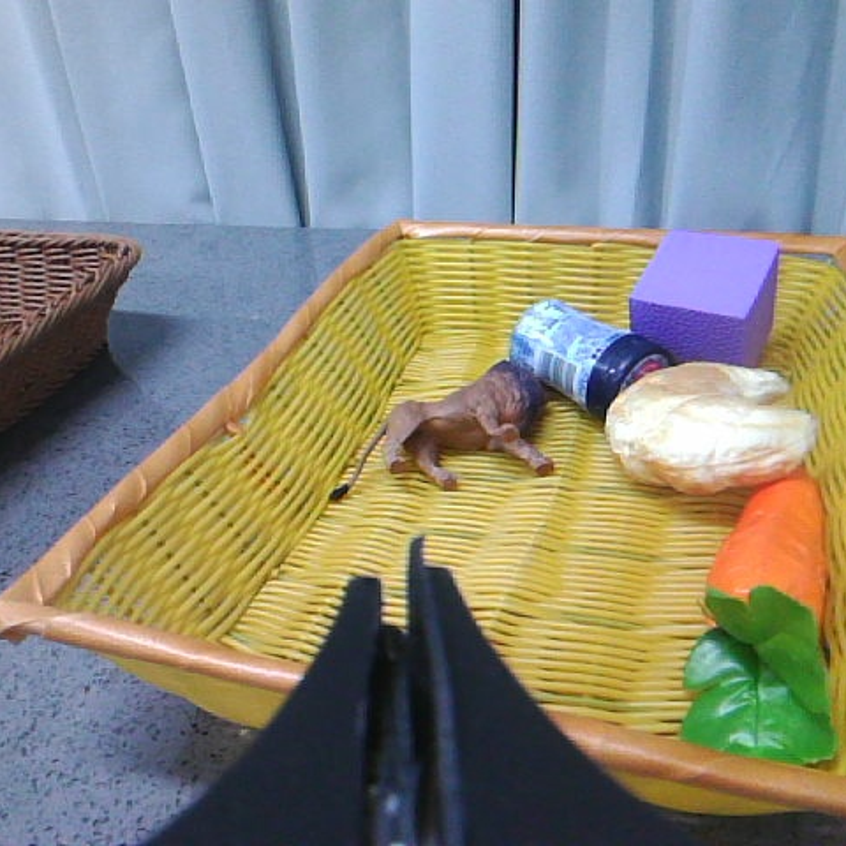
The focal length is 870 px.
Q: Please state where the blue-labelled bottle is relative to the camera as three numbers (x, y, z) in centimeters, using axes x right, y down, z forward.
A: (10.4, -2.2, 44.4)
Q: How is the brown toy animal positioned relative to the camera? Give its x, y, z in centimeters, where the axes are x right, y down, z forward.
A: (5.2, 0.5, 43.0)
